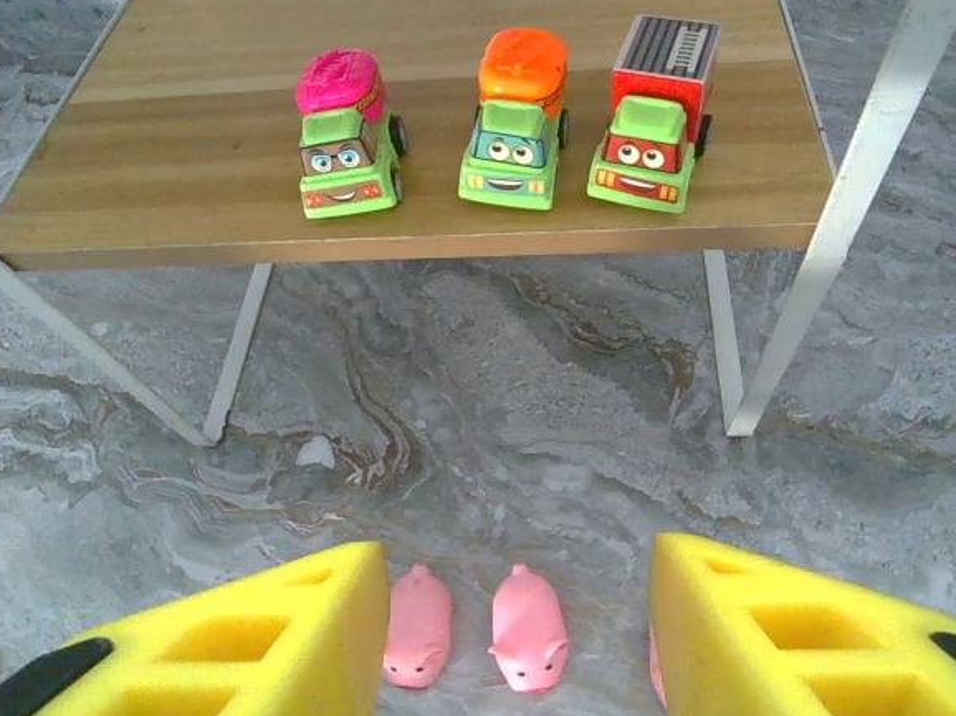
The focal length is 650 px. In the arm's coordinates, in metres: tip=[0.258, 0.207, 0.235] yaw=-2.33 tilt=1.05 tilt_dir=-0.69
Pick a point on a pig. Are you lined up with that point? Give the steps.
Pig: at (530, 634)
Spot straight below the gripper: (588, 695)
Offset right in the image: about -0.021 m
Offset up in the image: about 0.020 m
Image right, in the arm's axes = (cos(yaw), sin(yaw)) = (cos(-2.33), sin(-2.33)) = (-0.688, -0.725)
Image up, in the arm's axes = (-sin(yaw), cos(yaw)) = (0.725, -0.688)
Move = offset right * image right + offset up * image up = -0.021 * (-0.688, -0.725) + 0.020 * (0.725, -0.688) = (0.029, 0.001) m
Goal = tip + move = (0.258, 0.207) + (0.029, 0.001) = (0.287, 0.208) m
Length of the move = sqrt(0.029^2 + 0.001^2) = 0.029 m
Lined up (within 0.02 m)? 0.029 >= 0.02, so no
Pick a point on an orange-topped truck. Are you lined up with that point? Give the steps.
Orange-topped truck: at (518, 138)
Spot straight below the gripper: (588, 695)
Offset right in the image: about -0.001 m
Offset up in the image: about 0.126 m
Image right, in the arm's axes = (cos(yaw), sin(yaw)) = (cos(-2.33), sin(-2.33)) = (-0.688, -0.725)
Image up, in the arm's axes = (-sin(yaw), cos(yaw)) = (0.725, -0.688)
Move = offset right * image right + offset up * image up = -0.001 * (-0.688, -0.725) + 0.126 * (0.725, -0.688) = (0.092, -0.086) m
Goal = tip + move = (0.258, 0.207) + (0.092, -0.086) = (0.350, 0.121) m
Length of the move = sqrt(0.092^2 + (-0.086)^2) = 0.126 m
Lined up (within 0.02 m)? 0.126 >= 0.02, so no
